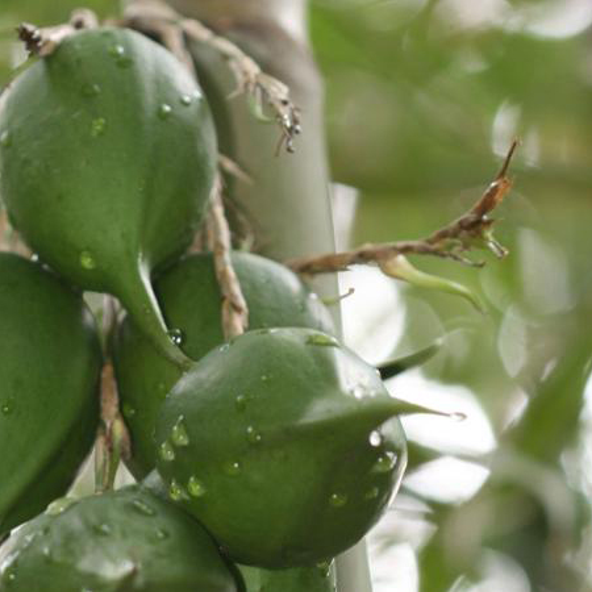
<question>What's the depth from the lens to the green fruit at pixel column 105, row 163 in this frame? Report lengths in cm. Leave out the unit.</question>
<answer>40</answer>
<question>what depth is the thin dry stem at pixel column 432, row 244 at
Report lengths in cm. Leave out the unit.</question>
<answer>40</answer>
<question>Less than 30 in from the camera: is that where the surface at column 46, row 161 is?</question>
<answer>Yes</answer>
